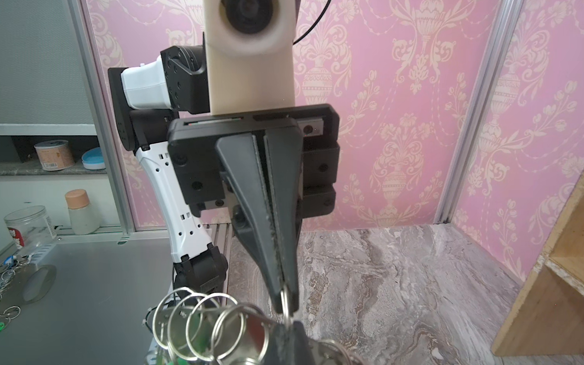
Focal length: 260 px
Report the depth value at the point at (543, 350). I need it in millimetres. 476
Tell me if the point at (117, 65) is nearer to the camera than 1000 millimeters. yes
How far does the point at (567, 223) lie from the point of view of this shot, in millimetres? 366
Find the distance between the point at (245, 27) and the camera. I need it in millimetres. 103
